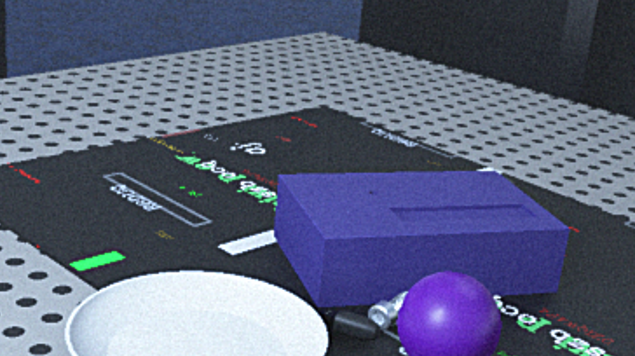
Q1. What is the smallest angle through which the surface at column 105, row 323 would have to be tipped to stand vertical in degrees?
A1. 61°.

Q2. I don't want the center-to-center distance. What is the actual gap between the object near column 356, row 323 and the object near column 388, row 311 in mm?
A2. 7 millimeters.

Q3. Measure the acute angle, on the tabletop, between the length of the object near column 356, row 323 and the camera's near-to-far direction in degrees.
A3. 67°.

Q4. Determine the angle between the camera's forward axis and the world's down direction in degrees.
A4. 70°.

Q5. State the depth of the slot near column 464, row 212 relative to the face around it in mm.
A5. 3 millimeters.

